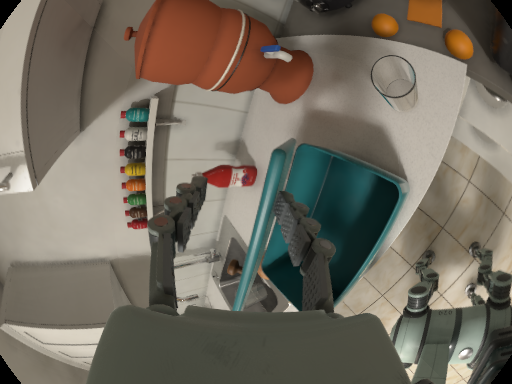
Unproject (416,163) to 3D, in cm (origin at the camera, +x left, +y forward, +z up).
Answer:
(-29.6, 24.2, 5.2)

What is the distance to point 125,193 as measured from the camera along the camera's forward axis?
1.797 ft

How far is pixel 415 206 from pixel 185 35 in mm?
507

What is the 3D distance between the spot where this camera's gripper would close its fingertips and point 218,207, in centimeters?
71.6

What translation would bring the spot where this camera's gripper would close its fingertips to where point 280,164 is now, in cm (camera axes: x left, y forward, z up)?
(-2.9, -1.7, 3.0)

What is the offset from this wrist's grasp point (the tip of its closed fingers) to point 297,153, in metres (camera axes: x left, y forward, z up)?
(-0.087, 0.175, 0.080)

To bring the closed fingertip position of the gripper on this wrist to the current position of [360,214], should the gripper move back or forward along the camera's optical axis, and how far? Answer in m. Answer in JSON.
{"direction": "forward", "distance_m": 0.195}

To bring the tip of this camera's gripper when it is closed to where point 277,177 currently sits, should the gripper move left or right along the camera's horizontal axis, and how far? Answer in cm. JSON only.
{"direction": "right", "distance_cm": 2.7}

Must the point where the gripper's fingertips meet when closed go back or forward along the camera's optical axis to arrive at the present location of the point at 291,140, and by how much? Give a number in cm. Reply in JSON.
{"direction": "forward", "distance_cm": 8.9}

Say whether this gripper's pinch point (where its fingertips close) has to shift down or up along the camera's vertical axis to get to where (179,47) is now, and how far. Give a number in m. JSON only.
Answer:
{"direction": "up", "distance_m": 0.255}

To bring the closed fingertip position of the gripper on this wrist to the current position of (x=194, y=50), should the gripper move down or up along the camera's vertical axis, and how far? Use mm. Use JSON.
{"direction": "up", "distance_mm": 256}

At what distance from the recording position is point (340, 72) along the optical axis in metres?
0.341

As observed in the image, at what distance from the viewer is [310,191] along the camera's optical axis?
1.325 feet

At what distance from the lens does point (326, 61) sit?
0.363 meters

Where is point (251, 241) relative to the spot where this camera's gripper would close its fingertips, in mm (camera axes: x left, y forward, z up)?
(-7, 13, -35)

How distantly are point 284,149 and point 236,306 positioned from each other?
0.653 feet

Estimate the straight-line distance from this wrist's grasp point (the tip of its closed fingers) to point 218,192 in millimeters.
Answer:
663

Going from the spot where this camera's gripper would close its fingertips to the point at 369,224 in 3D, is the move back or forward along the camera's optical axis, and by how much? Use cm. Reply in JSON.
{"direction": "forward", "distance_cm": 17.8}

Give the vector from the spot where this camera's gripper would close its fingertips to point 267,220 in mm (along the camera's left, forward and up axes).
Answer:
(-21, 3, -14)
